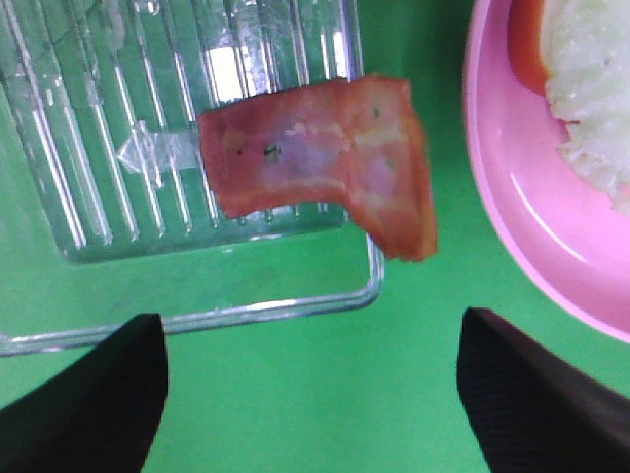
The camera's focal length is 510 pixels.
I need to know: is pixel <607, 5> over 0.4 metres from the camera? No.
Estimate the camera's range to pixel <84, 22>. About 0.174 metres.
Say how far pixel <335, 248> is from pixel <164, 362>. About 0.101 metres.
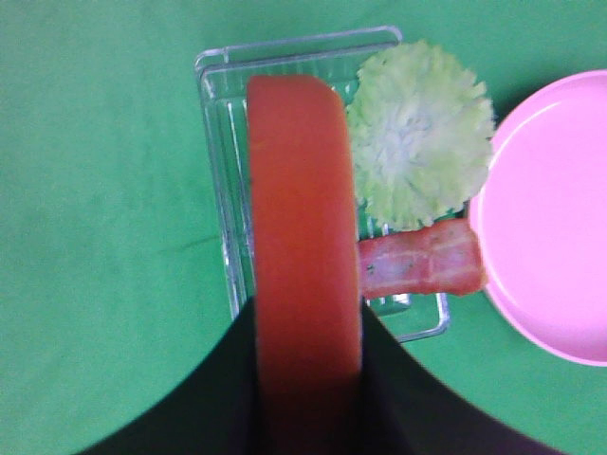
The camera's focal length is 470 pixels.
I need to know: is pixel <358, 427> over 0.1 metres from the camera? No.
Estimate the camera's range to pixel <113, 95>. About 0.323 metres.
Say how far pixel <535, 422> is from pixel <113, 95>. About 0.389 metres.
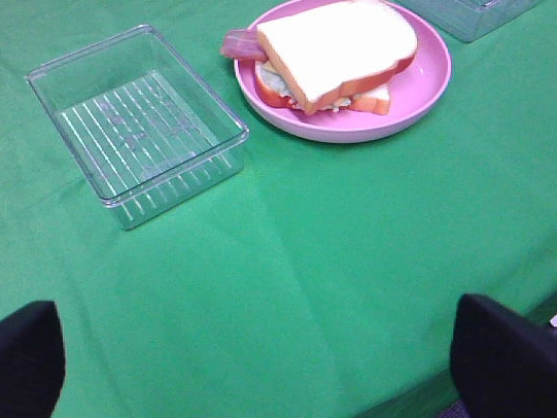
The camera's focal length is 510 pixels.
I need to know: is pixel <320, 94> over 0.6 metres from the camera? No.
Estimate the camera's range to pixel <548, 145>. About 0.474 metres.
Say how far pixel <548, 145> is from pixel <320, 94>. About 0.212 metres.
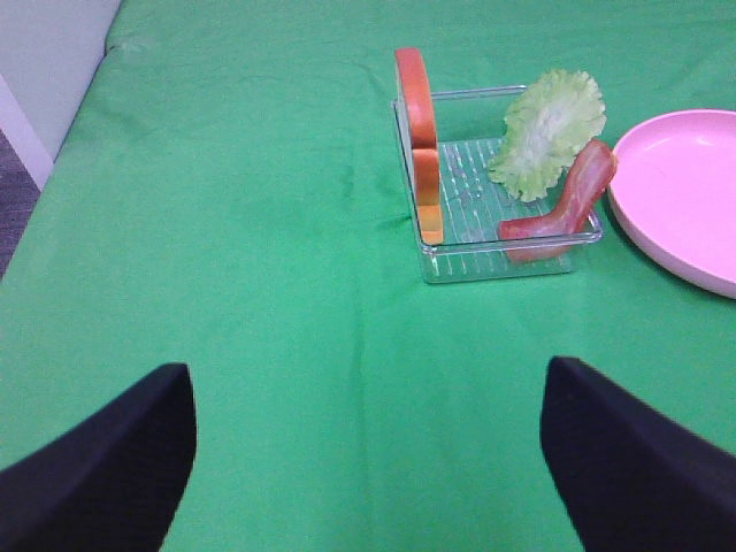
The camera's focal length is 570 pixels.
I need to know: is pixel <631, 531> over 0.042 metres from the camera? Yes.
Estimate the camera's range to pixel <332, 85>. About 0.625 metres.
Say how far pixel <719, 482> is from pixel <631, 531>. About 0.019 metres.
